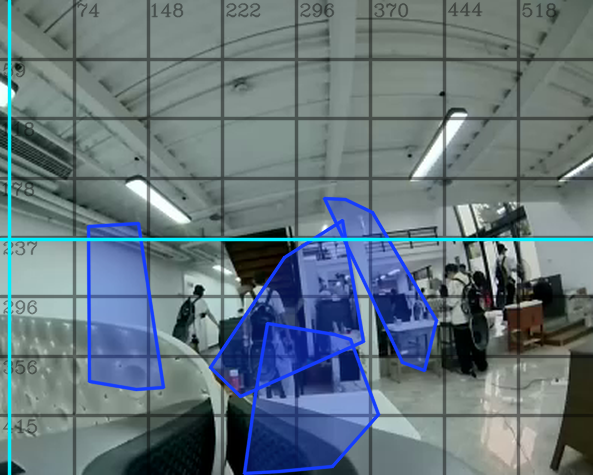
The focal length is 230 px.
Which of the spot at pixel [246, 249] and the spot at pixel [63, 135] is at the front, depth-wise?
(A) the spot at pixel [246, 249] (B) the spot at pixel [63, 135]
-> B
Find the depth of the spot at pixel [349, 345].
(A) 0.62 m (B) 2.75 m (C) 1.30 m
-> B
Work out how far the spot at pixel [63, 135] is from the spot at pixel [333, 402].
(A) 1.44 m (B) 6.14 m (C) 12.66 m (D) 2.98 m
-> D
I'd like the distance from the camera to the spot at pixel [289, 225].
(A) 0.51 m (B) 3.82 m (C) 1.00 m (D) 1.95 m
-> B
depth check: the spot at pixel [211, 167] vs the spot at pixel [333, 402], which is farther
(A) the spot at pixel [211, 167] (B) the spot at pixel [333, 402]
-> A
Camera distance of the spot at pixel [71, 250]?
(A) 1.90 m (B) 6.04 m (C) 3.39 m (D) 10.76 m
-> A
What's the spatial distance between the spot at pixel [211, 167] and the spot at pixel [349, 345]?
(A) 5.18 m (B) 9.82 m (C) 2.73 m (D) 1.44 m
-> C
